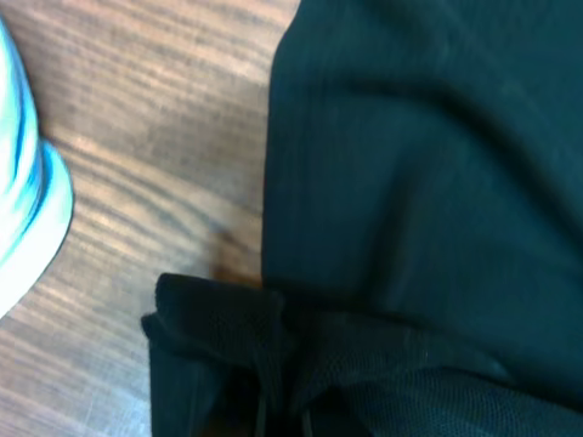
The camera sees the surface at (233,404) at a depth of 6 cm.
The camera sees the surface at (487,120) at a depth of 13 cm.
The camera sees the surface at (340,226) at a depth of 14 cm.
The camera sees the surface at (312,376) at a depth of 7 cm.
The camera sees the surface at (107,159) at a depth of 14 cm.
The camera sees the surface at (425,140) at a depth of 14 cm.
